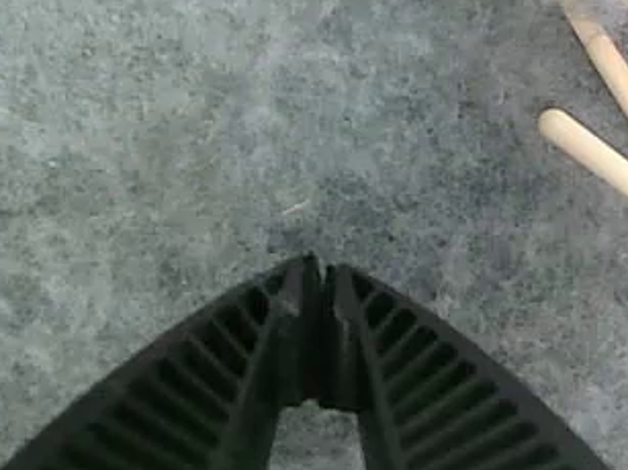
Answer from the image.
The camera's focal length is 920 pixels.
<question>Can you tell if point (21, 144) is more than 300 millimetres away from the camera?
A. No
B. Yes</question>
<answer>A</answer>
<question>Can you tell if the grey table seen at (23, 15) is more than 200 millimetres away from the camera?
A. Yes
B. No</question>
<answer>B</answer>
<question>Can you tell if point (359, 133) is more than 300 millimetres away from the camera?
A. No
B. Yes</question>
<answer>A</answer>
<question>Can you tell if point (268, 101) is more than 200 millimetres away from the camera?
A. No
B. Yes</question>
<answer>A</answer>
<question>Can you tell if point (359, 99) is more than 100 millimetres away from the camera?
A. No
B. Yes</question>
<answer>B</answer>
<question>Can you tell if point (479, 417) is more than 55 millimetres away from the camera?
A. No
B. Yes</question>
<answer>B</answer>
